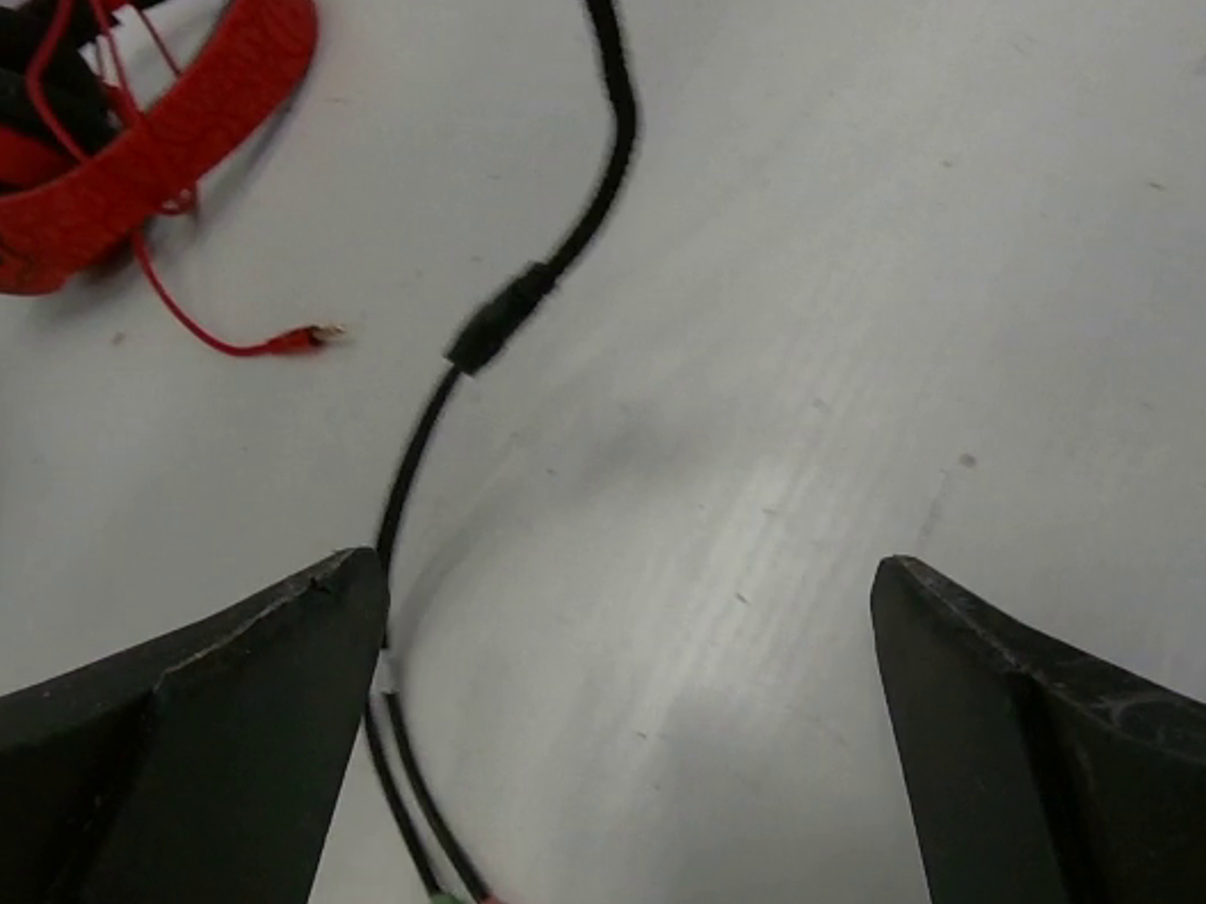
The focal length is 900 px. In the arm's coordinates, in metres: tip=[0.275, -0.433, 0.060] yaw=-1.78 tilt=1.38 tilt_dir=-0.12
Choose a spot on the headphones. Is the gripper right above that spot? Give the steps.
Headphones: at (58, 167)
Where the gripper would land: (723, 642)
Gap right in the picture ≈ -0.236 m
Gap up in the picture ≈ 0.195 m
Picture right, in the arm's axes = (cos(yaw), sin(yaw)) = (cos(-1.78), sin(-1.78)) = (-0.208, -0.978)
Picture up, in the arm's axes = (-sin(yaw), cos(yaw)) = (0.978, -0.208)
Move = gap right × picture right + gap up × picture up = -0.236 × (-0.208, -0.978) + 0.195 × (0.978, -0.208) = (0.240, 0.190) m
Target = tip + move = (0.275, -0.433) + (0.240, 0.190) = (0.515, -0.243) m
Distance to move = √(0.240² + 0.190²) = 0.306 m
Lined up (within 0.02 m)? 0.306 ≥ 0.02, so no
